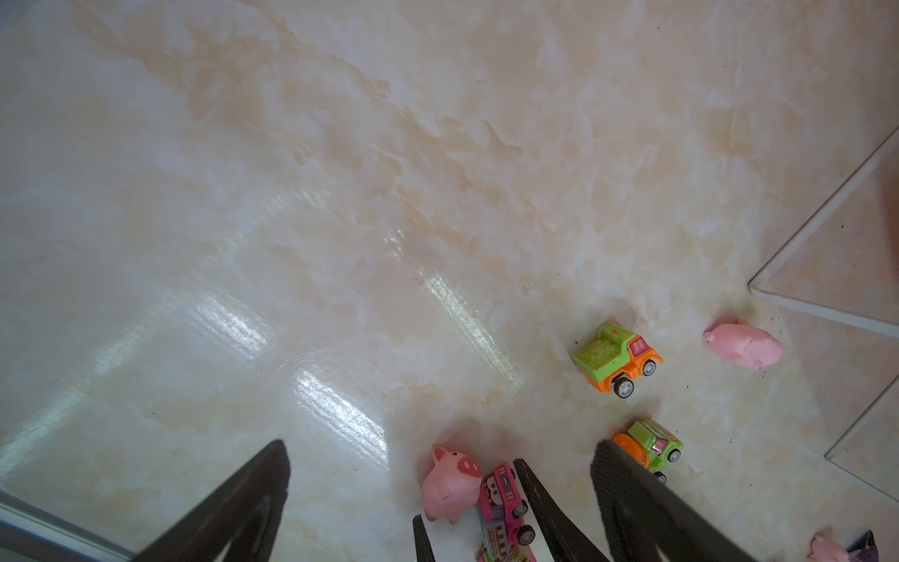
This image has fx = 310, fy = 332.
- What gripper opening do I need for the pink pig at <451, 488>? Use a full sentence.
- The width of the pink pig at <451, 488> is 3.5 centimetres.
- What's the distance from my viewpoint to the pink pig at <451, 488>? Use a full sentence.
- The image puts the pink pig at <451, 488> at a depth of 19.2 centimetres.
